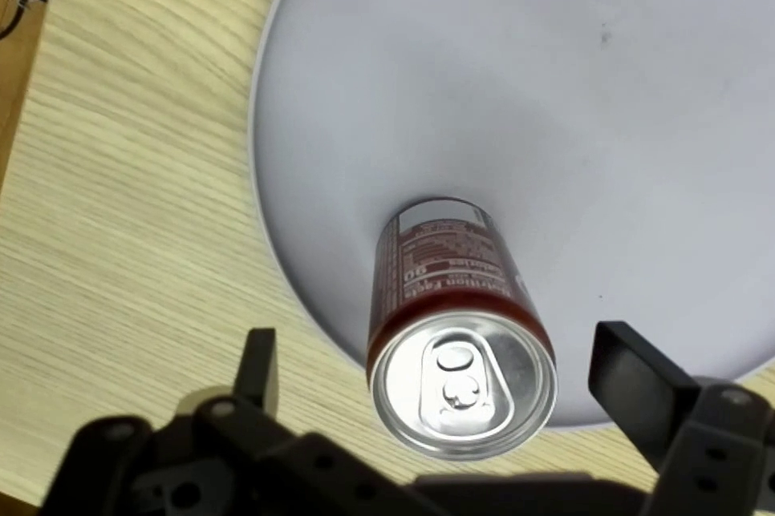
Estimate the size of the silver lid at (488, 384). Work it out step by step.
Actual size ≈ 5.4 cm
Edge pixels: (371, 384), (556, 384)
Apparent size = 556 − 371 = 185 px
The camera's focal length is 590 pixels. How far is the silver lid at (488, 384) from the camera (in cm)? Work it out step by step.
Distance from the camera = focal length × actual size / apparent size = 590 × 5.4 / 185 = 17.2 cm
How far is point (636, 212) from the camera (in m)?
0.250
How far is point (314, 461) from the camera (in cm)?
8.9
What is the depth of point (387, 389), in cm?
17.7
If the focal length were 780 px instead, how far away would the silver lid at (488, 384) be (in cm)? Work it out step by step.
Distance from the camera = focal length × actual size / apparent size = 780 × 5.4 / 185 = 22.8 cm
